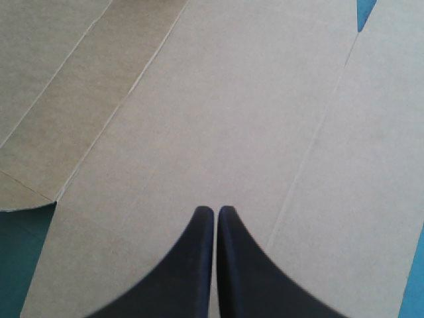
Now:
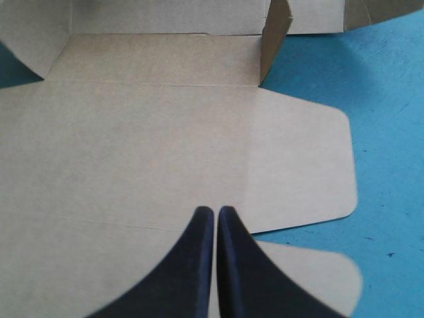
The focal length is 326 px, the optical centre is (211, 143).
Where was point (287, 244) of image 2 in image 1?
hidden
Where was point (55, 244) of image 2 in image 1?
out of view
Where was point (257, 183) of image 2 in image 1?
hidden
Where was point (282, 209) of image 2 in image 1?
hidden
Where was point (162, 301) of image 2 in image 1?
on the gripper
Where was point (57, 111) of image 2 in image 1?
out of view
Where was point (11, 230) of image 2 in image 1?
out of view
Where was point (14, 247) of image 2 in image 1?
out of view
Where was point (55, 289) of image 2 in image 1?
out of view
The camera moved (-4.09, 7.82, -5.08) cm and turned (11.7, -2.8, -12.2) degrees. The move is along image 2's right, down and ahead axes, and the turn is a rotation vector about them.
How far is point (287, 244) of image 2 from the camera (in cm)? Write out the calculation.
Match in image 1: hidden, so can't triangulate
Estimated depth ≈ 27.7 cm
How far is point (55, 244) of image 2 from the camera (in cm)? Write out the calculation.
Match in image 1: out of view, so can't triangulate
Estimated depth ≈ 29.0 cm
